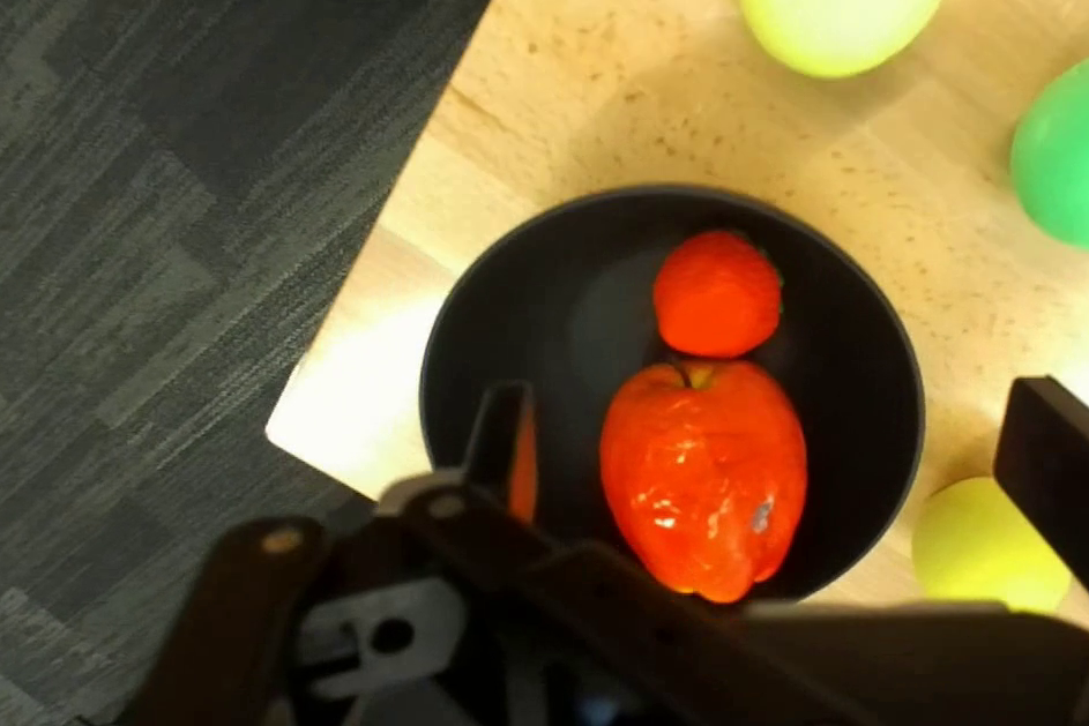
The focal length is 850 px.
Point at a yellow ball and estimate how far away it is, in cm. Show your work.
Location: (835, 20)
Edges: (750, 25), (924, 25)
Apparent size = 924 - 750 = 174 px
Physical size ≈ 4.9 cm
Depth = focal length × physical size / apparent size = 850 × 4.9 / 174 = 23.9 cm
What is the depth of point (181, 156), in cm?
123.2
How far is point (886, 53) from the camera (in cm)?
24.7
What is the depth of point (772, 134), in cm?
30.1
